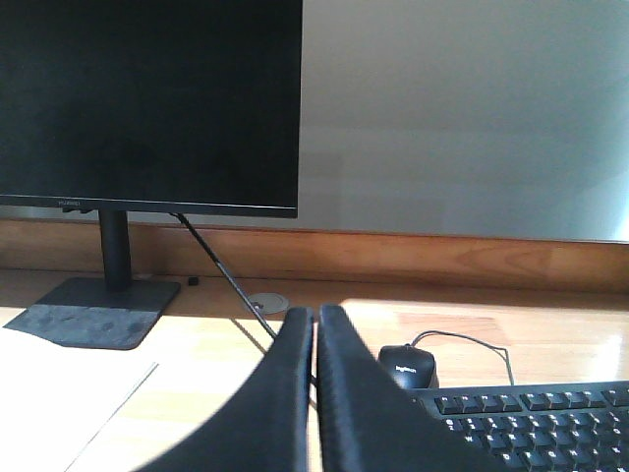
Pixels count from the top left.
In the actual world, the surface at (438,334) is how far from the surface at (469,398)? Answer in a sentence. The vector from the surface at (438,334) to the surface at (469,398) has a length of 18.2 cm.
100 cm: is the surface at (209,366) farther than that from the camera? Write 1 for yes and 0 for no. 0
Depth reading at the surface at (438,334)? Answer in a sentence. Seen from the camera, the surface at (438,334) lies at a depth of 63.6 cm.
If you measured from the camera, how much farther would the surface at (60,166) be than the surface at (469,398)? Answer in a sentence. Measured from the camera, the surface at (60,166) sits behind the surface at (469,398) by 11.3 cm.
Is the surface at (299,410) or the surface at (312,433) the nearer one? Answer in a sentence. Of the surface at (312,433) and the surface at (299,410), the one nearer the lens is the surface at (299,410).
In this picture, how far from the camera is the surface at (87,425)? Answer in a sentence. The photo places the surface at (87,425) at a depth of 44.2 cm.
